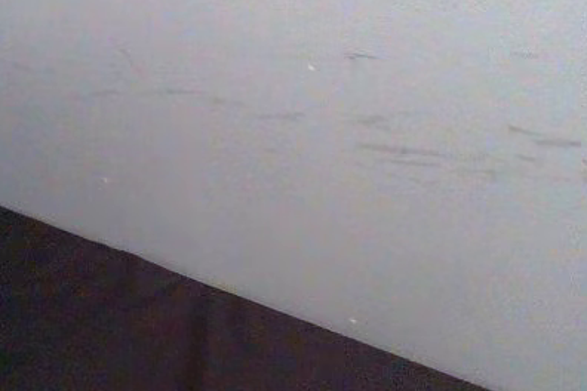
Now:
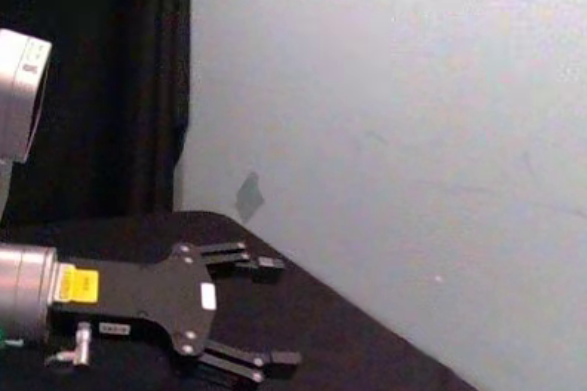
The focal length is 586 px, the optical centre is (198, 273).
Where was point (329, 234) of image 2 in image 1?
[18, 170]
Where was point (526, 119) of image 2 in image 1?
[114, 18]
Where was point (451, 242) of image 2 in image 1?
[102, 145]
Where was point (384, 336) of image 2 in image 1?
[79, 247]
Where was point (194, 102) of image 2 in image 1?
out of view
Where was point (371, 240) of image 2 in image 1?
[49, 164]
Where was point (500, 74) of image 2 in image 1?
out of view
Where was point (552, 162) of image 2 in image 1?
[141, 51]
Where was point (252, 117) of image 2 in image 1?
out of view
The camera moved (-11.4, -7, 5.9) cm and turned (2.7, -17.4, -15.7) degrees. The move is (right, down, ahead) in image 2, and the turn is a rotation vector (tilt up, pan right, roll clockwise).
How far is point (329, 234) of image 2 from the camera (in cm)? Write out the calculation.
Same point in image 1: (18, 170)
Lens distortion: small
Without the rotation = (18, 170) rotated by (-2.7, 17.4, 15.7) degrees = (229, 182)
Shift in x = 229 - 329 = -100 px
Pixels from centre = 229 - 198 = 31 px
Depth = (focal length * move right - pixels from centre * move ahead) / shift = (586 * (-11.4) - 31 * 5.9) / (-100) = (-6680.4 - 182.9) / (-100) = -6863.3 / (-100) = 68.6 cm
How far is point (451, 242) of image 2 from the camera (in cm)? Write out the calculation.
Same point in image 1: (102, 145)
Lens distortion: small
Without the rotation = (102, 145) rotated by (-2.7, 17.4, 15.7) degrees = (314, 176)
Shift in x = 314 - 451 = -137 px
Pixels from centre = 314 - 198 = 116 px
Depth = (focal length * move right - pixels from centre * move ahead) / shift = (586 * (-11.4) - 116 * 5.9) / (-137) = (-6680.4 - 684.4) / (-137) = -7364.8 / (-137) = 53.8 cm
